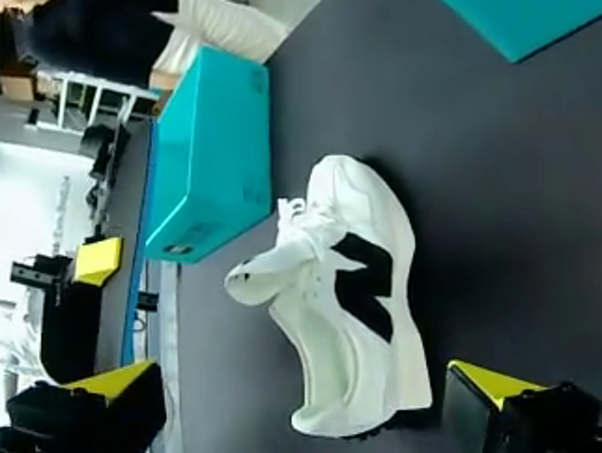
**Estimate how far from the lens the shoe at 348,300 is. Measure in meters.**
0.325 m

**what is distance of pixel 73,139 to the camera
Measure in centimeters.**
431.1 cm

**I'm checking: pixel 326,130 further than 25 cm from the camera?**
yes

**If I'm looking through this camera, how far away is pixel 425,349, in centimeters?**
34.1 cm

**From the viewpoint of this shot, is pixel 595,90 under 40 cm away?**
yes

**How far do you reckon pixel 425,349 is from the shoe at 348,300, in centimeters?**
9.3 cm

